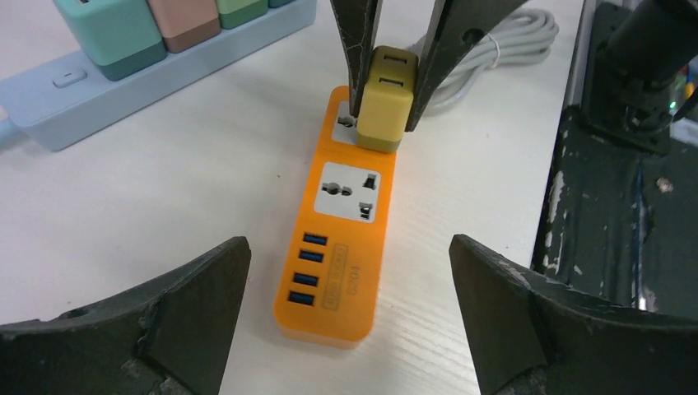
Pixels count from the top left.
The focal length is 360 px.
Figure out whether the socket at (328, 287) lies left or right of the hand. -> left
What distance separates the socket at (328, 287) from the camera? (in mm) No need to be exact. -> around 171mm
